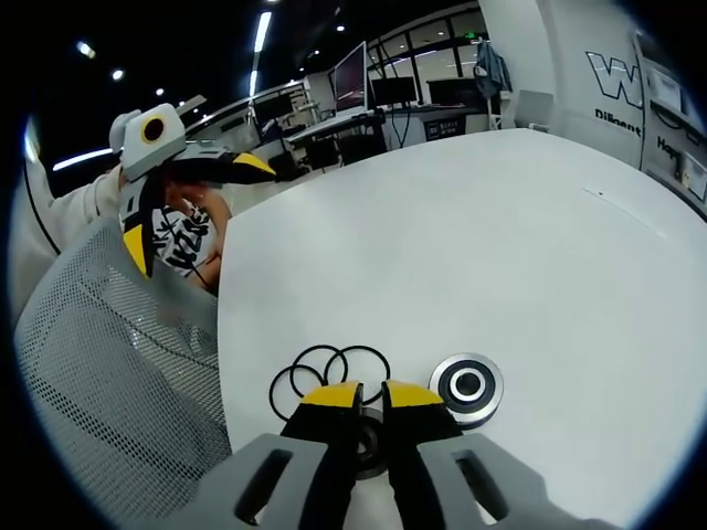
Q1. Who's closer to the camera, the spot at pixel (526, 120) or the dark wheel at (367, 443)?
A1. the dark wheel at (367, 443)

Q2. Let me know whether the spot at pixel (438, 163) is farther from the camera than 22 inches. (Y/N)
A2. N

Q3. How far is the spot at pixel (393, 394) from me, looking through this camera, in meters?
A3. 0.091 meters

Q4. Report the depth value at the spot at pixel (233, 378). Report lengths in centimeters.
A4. 15.5 centimeters

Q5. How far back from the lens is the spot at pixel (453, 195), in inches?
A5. 11.6 inches

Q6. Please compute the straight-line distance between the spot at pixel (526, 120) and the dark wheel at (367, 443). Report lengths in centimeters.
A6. 247.7 centimeters

